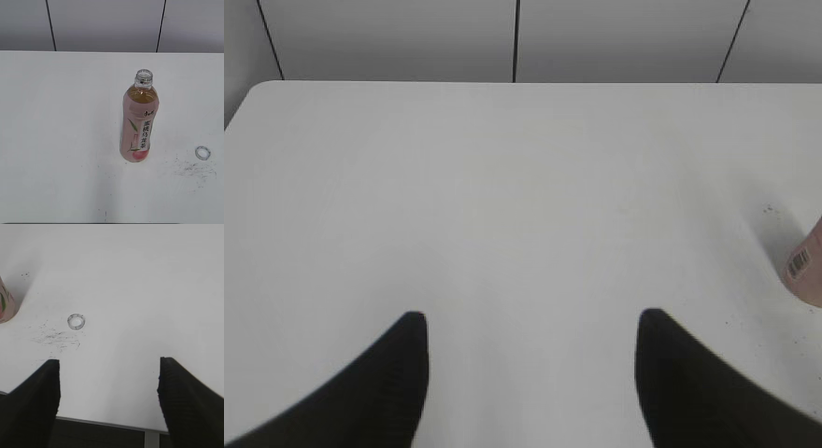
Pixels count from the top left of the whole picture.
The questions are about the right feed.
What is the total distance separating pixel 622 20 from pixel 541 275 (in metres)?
0.51

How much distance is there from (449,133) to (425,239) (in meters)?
0.20

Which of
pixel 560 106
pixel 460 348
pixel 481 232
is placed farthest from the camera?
pixel 560 106

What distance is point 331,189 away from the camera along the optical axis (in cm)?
53.7

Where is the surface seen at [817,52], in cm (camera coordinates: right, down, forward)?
(50.6, -26.9, 79.8)

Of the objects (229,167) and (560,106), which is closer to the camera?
(229,167)

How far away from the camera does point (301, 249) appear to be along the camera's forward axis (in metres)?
0.47

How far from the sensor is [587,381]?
0.39 metres

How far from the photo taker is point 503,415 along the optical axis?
362 millimetres

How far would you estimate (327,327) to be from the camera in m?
0.41

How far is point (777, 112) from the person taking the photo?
702mm

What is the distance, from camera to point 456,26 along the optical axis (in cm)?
74.3

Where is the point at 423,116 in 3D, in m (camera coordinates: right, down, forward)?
(-0.142, -0.132, 0.655)

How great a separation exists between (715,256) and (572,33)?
1.516 ft

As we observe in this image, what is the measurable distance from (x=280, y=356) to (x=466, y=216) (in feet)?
0.73

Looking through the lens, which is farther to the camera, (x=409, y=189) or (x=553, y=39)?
(x=553, y=39)

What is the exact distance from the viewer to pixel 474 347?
0.40 metres
